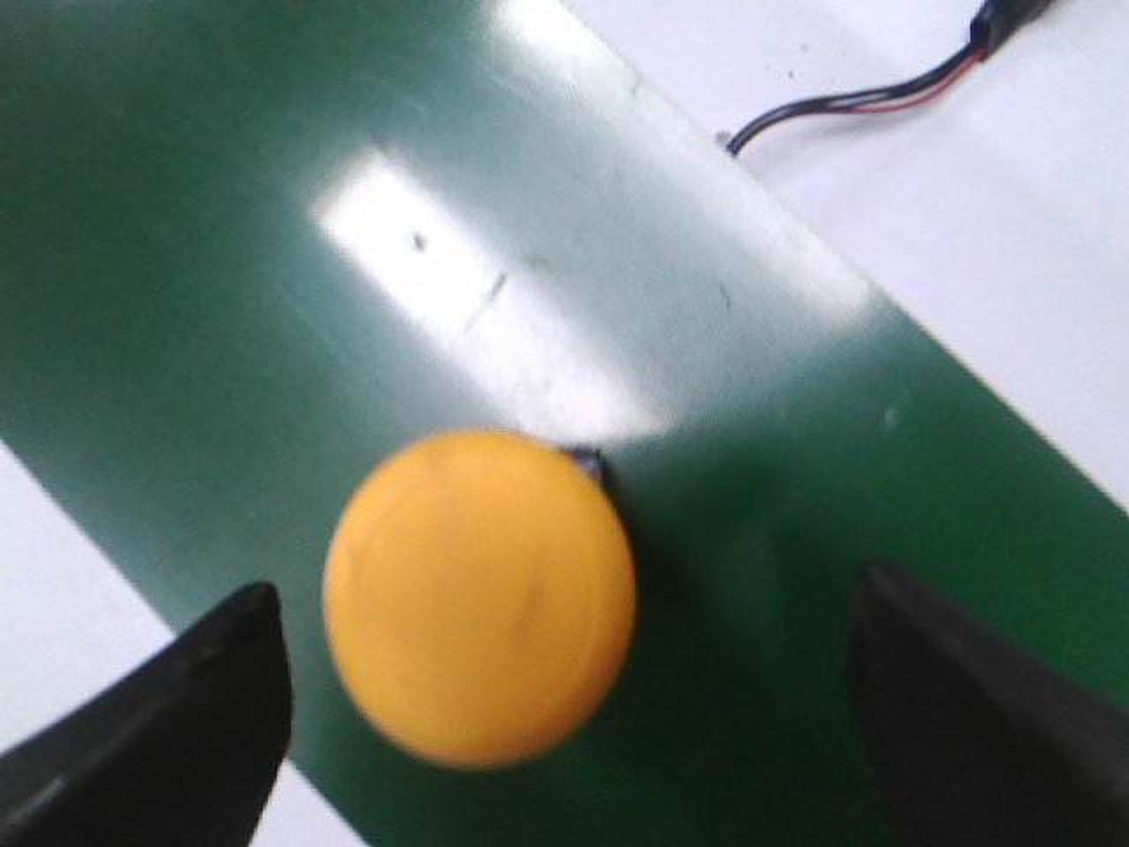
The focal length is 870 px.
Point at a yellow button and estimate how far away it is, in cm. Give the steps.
Pixel: (480, 577)
Edges: (478, 431), (478, 766)
Apparent span = 766 − 431 = 335 px
Real span ≈ 4.0 cm
Distance from the camera = focal length × real span / apparent span = 870 × 4.0 / 335 = 10.4 cm
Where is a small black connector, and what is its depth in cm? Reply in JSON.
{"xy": [985, 27], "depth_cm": 24.6}
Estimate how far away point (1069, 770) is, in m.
0.069
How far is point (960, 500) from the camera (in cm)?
17.1
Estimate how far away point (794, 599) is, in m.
0.172
